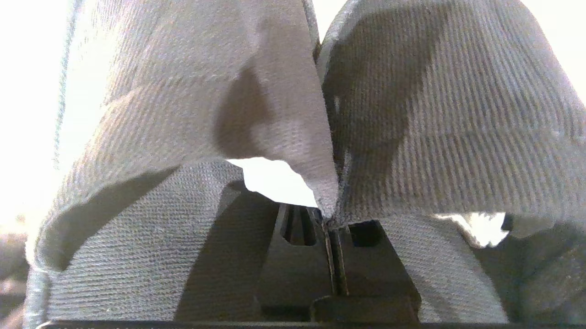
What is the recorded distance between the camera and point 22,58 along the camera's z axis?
15.29 inches

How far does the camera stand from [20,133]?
421 mm

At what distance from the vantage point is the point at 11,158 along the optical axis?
0.435 meters

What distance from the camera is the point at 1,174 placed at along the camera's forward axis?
1.436 ft

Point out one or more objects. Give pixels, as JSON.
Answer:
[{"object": "slippers", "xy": [283, 114]}]

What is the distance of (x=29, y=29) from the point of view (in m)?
0.374
